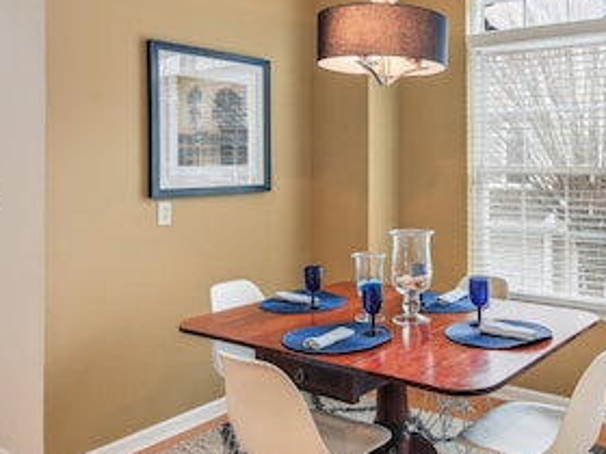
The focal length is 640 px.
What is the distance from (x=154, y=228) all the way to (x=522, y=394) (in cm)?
215

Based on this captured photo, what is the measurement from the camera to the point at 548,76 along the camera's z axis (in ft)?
10.8

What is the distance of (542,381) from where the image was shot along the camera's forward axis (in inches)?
133

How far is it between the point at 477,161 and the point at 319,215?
1.04 m

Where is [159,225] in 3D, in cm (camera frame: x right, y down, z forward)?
(-67, -1, 334)

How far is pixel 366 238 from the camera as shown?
3.76m

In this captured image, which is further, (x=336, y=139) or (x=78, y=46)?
(x=336, y=139)

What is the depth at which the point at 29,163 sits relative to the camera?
9.78 ft

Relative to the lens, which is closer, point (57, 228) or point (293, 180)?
point (57, 228)

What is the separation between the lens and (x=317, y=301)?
2644mm

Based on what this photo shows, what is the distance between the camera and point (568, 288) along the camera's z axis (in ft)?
10.8

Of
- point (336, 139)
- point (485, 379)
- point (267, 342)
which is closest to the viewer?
point (485, 379)

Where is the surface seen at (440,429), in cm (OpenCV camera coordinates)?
(69, 100, 316)

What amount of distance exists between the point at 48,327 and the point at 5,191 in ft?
2.10

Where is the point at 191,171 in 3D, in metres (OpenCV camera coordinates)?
(-0.54, -0.29, 3.43)

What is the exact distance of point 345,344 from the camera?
2.11 meters

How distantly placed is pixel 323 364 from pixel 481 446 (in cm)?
57

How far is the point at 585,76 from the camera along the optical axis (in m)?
3.14

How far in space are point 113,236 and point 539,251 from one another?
216 centimetres

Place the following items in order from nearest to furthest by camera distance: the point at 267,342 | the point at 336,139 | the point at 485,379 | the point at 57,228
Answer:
the point at 485,379 < the point at 267,342 < the point at 57,228 < the point at 336,139

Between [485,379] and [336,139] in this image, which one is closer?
[485,379]

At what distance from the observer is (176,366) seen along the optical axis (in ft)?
11.4

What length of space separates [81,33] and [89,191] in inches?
27.0
